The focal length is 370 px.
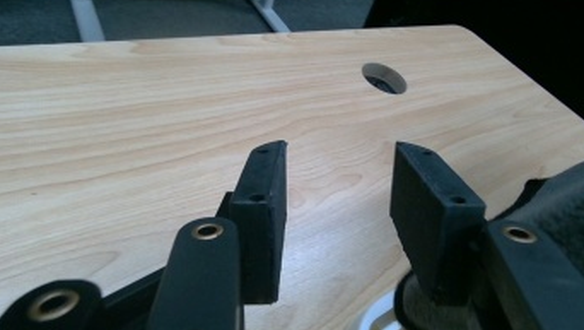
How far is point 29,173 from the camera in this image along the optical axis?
0.653ft

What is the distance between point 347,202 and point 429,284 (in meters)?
0.17

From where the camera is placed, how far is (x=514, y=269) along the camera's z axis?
0.06 meters

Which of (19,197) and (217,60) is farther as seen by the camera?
(217,60)

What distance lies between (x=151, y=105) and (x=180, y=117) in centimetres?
2.1

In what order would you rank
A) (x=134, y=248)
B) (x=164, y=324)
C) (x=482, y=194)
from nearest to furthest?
(x=164, y=324)
(x=134, y=248)
(x=482, y=194)

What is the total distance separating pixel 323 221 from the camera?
23.4cm

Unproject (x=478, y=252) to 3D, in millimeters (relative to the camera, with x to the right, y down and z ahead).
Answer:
(36, 17, 71)

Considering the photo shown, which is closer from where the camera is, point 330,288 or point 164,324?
point 164,324

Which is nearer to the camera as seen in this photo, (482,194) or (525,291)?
(525,291)

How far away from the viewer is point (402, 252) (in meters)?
0.24

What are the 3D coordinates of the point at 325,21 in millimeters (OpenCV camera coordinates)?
(169, -726, 1844)

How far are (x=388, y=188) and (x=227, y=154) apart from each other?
118 mm

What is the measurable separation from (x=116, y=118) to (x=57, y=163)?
46 millimetres

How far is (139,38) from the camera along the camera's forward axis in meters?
1.29

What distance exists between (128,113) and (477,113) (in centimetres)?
32.9

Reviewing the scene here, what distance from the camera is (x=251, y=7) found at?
1.66 m

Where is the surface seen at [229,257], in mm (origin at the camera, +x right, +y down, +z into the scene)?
(-10, 15, 63)

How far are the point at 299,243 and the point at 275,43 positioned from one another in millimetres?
211

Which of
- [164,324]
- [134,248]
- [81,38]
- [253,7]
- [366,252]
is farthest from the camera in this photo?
[253,7]

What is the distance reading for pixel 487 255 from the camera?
2.64 inches

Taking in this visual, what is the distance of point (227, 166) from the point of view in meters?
0.24

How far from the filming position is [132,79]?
0.27 meters
